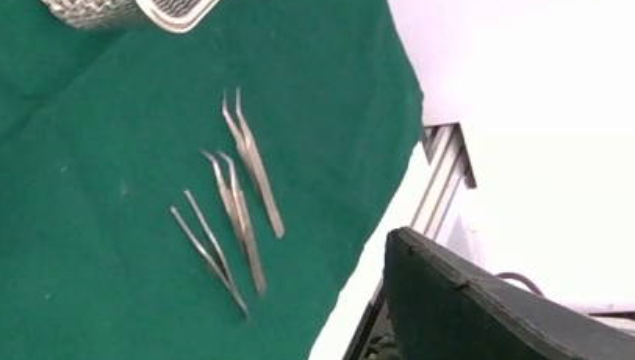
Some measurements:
As for point (329, 243) and point (474, 248), the farther away is point (474, 248).
Point (595, 157) has a depth from the camera of 74.6cm.
Measured in 3D, the distance from point (474, 248) to point (329, 243) is 36.2cm.
The distance from the camera to point (202, 68) is 40.5cm.
